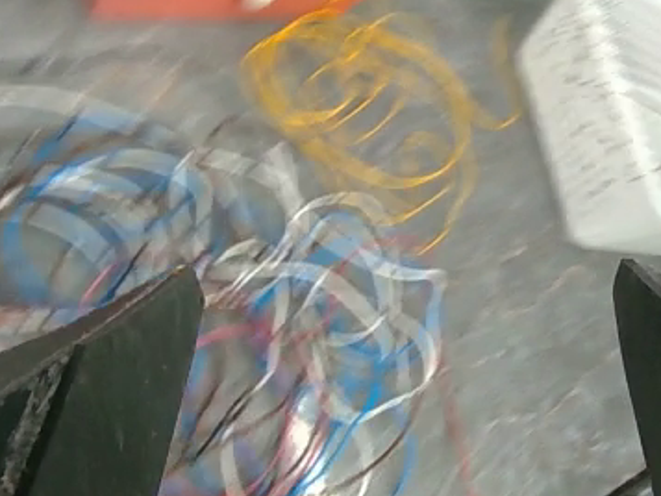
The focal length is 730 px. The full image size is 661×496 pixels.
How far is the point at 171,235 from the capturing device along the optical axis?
369mm

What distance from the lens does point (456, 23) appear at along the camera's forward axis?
603 mm

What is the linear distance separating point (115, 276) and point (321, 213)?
0.132m

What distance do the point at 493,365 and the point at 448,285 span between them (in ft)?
0.195

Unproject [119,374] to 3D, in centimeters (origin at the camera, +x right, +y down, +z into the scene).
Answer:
(-3.1, 1.9, 11.5)

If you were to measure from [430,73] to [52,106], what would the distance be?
0.292 meters

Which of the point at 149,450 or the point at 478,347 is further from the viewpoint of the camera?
the point at 478,347

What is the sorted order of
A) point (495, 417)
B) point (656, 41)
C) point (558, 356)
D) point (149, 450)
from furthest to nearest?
point (656, 41) > point (558, 356) > point (495, 417) > point (149, 450)

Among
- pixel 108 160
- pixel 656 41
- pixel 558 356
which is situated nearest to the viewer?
pixel 108 160

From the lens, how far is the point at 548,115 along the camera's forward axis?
0.586 metres

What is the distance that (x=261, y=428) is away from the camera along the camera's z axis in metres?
0.361

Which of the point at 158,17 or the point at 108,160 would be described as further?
the point at 158,17

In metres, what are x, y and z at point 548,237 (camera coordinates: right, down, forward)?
(0.174, -0.008, 0.562)

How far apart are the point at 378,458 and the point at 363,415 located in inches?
0.93

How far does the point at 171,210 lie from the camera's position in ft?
1.229

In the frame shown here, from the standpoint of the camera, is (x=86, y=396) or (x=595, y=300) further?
(x=595, y=300)

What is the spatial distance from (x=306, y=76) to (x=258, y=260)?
14.1cm

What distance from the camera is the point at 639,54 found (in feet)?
2.287

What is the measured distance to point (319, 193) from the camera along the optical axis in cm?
43.9

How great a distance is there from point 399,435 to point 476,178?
0.214 m

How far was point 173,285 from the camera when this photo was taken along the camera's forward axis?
0.139 m

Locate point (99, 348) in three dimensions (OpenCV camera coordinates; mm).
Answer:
(-32, 14, 108)

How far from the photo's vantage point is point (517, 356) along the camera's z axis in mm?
489
